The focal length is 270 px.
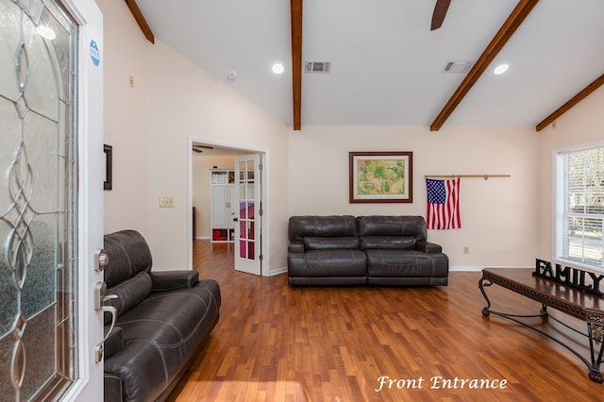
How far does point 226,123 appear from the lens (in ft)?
12.3

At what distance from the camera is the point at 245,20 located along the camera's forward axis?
2865 millimetres

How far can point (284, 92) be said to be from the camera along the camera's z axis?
3941 mm

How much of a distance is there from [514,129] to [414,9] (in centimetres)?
323

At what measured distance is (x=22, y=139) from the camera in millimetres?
636

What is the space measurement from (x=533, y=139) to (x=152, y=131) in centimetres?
594

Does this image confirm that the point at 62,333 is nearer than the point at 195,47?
Yes

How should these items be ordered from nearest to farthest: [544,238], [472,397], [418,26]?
[472,397] → [418,26] → [544,238]

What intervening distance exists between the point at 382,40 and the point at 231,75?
1922mm

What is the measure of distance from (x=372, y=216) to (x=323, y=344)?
254 centimetres

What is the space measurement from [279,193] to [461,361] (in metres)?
3.23

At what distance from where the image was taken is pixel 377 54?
3.31m

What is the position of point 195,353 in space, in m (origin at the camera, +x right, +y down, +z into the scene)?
(-0.84, 1.21, 2.14)

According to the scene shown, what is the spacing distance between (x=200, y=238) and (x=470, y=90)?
7.18 metres

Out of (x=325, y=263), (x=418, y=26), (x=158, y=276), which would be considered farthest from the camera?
(x=325, y=263)

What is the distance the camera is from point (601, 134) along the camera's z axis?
368 cm

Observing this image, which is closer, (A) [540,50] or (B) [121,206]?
(B) [121,206]

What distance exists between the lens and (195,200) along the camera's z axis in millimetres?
7797

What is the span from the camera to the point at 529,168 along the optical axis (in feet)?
15.2

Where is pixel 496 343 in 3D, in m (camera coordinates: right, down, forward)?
(1.70, 1.24, 2.36)

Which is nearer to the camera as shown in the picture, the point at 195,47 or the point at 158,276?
the point at 158,276

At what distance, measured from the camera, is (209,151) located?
666cm

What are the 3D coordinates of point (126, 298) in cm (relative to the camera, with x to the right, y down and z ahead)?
(-127, 71, 195)
